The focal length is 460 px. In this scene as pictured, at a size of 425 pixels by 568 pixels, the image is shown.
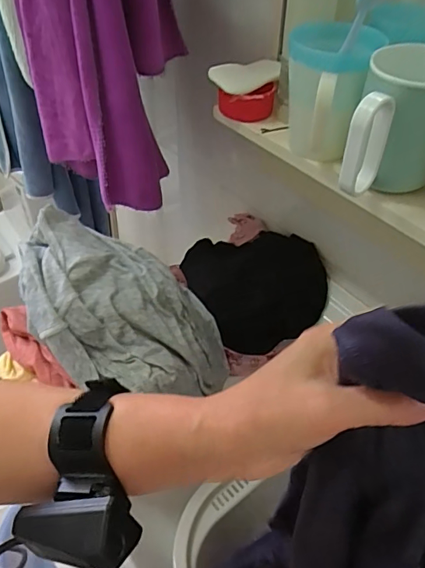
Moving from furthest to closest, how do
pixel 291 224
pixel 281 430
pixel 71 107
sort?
pixel 291 224 > pixel 71 107 > pixel 281 430

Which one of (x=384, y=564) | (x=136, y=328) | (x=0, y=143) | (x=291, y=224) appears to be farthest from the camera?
(x=0, y=143)

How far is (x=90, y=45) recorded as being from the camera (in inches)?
19.99

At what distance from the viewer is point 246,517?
0.515 metres

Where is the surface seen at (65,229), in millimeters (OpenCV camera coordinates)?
(-168, -62, 530)

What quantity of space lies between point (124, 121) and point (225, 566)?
48.3 centimetres

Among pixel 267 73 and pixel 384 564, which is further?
pixel 267 73

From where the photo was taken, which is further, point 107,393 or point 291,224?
point 291,224

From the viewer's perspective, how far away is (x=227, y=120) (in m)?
0.535

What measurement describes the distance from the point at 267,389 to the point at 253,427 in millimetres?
21

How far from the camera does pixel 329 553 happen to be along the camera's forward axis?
28.3cm

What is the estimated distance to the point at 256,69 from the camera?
0.525 m

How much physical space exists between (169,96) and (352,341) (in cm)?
66.6

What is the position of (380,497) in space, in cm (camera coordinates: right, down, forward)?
(8.7, 11.0, 23.0)

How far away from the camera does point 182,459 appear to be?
0.247 metres

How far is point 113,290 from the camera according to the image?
0.500 metres

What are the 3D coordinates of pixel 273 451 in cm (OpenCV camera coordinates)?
(3.2, 8.7, 23.3)

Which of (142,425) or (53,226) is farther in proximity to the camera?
(53,226)

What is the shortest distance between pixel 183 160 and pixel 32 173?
283 millimetres

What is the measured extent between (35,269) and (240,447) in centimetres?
34.2

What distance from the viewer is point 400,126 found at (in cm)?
36.9

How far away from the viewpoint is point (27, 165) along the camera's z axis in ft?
2.490

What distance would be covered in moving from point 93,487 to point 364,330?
17.5 cm
